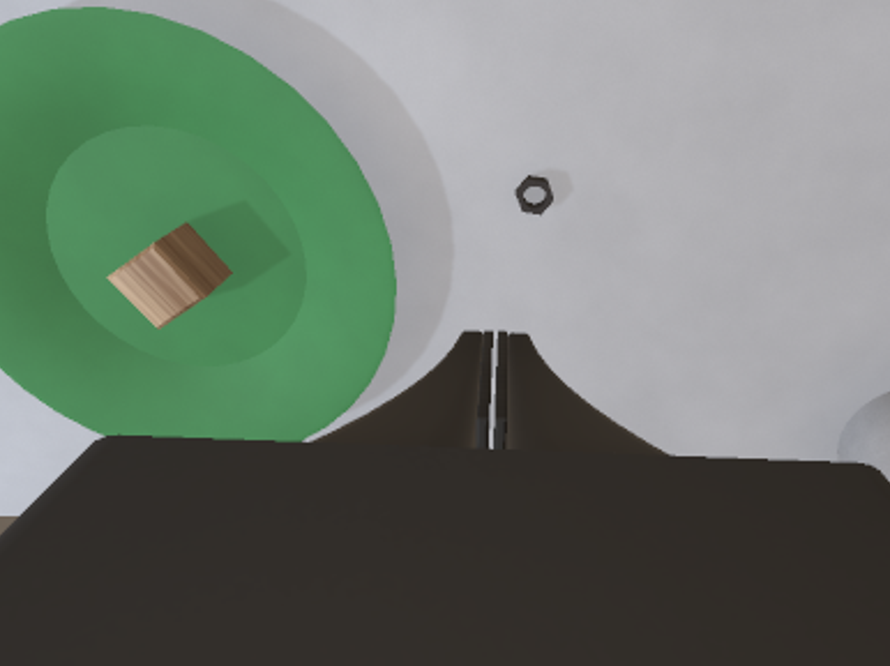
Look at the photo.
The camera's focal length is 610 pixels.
From the fingertips, the distance to the plate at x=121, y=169 comes to 0.19 m.
Seen from the wrist camera, the cube is offset from the fingertips by 0.12 m left.
Projected onto the approach axis, the distance from the fingertips to the nut comes to 0.12 m.
For the fingers to line up with the point at x=729, y=238, the hand should shift 0.09 m right.
Centering the tool tip on the point at x=243, y=307 calls for a sideways translation of 0.11 m left.
Relative to my fingers, the nut is on my right.
